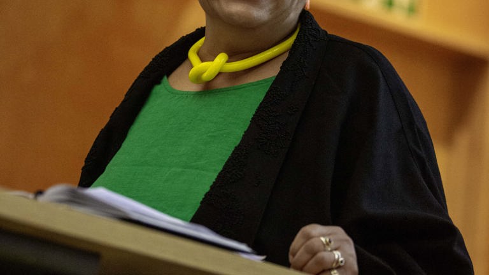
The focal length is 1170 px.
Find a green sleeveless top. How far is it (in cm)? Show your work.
Location: (181, 145)
Endpoints: (121, 193), (273, 77)
Size in the image = sqrt((273 - 121)**2 + (193 - 77)**2) = 191 px
Actual size ~ 29.7 cm
Distance = focal length * actual size / size in the image = 1170 * 29.7 / 191 = 181.9 cm
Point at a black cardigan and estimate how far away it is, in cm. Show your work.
Location: (321, 161)
Endpoints: (130, 91), (446, 205)
Size in the image = sqrt((446 - 130)**2 + (205 - 91)**2) = 336 px
Actual size ~ 48.9 cm
Distance = focal length * actual size / size in the image = 1170 * 48.9 / 336 = 170.3 cm
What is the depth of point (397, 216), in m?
1.616
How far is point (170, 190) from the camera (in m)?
1.734
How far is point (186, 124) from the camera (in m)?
1.856
